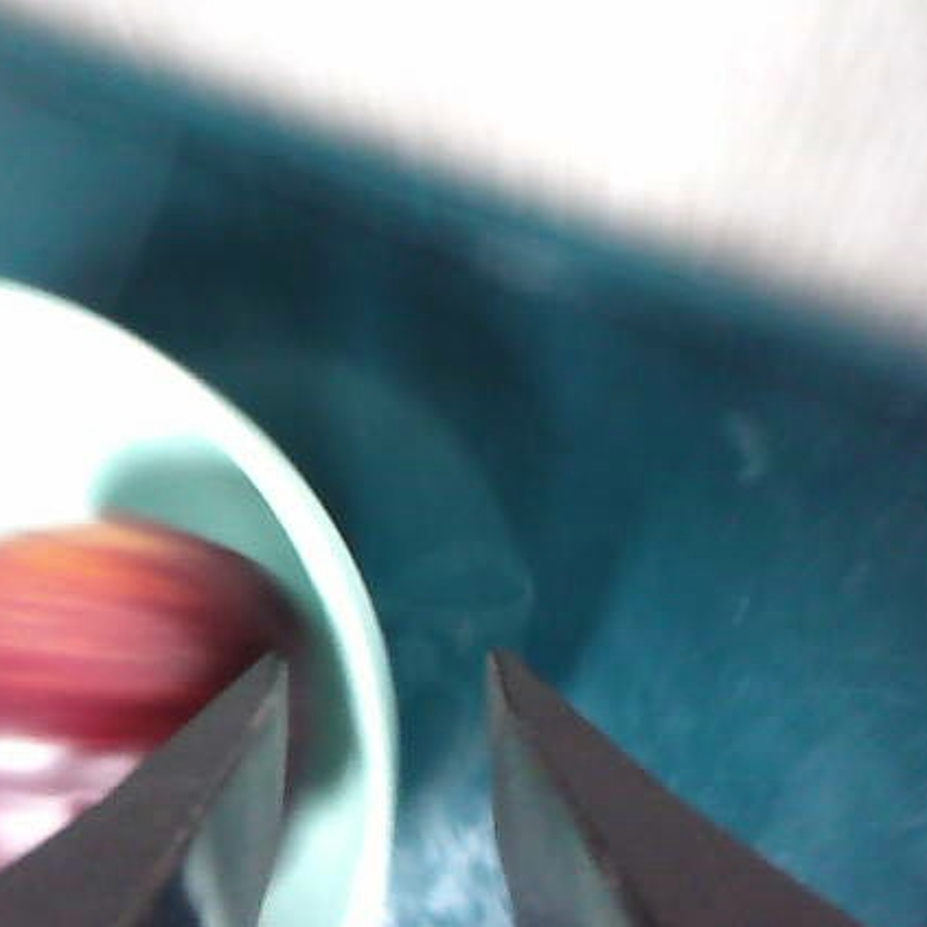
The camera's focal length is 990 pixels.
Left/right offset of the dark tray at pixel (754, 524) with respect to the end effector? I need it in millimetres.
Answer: 61 mm right, more or less.
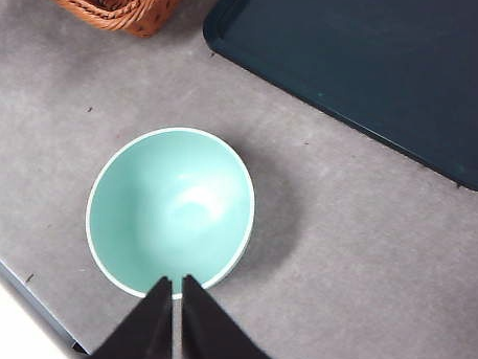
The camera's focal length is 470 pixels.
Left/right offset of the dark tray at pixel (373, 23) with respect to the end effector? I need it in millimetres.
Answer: 155 mm right, more or less.
